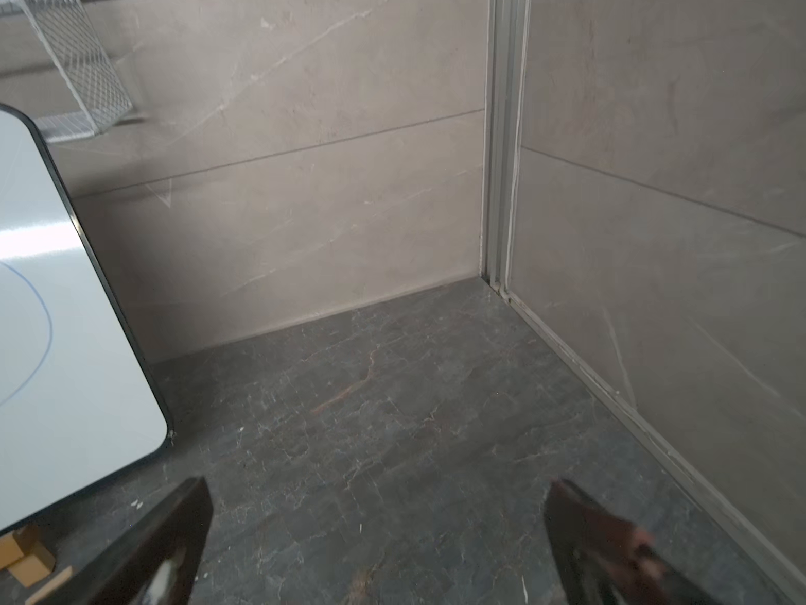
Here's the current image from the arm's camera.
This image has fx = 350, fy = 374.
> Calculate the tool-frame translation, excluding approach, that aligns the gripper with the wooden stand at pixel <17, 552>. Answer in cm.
27.5 centimeters to the left, 18.8 centimeters down
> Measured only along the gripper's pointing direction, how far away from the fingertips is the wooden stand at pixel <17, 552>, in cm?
8.7 centimeters
